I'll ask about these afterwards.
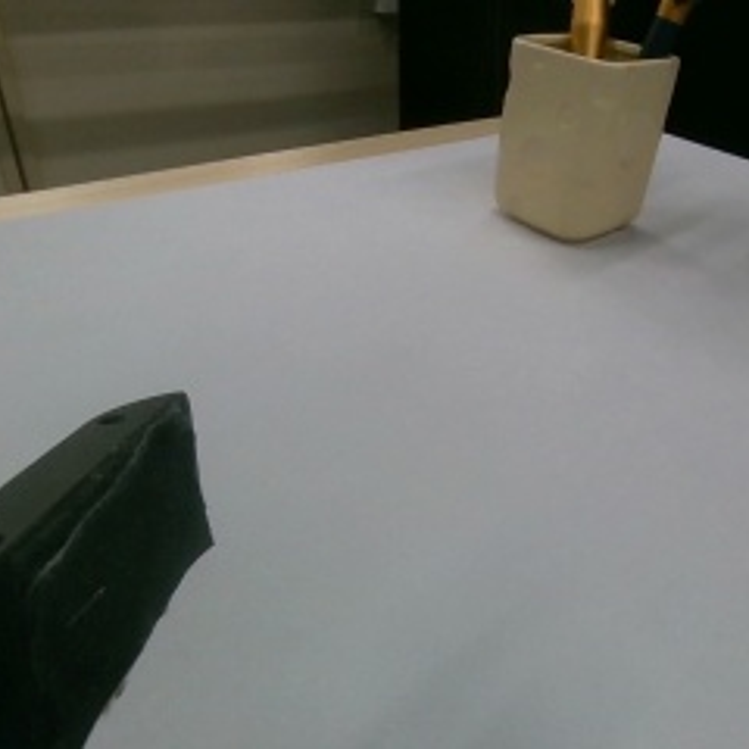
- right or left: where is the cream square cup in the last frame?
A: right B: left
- A
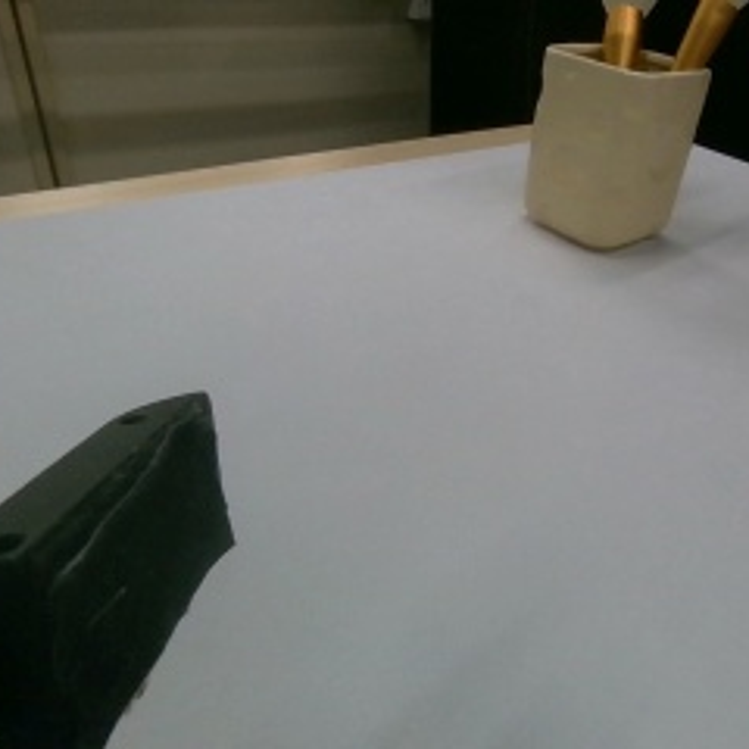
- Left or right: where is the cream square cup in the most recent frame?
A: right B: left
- A
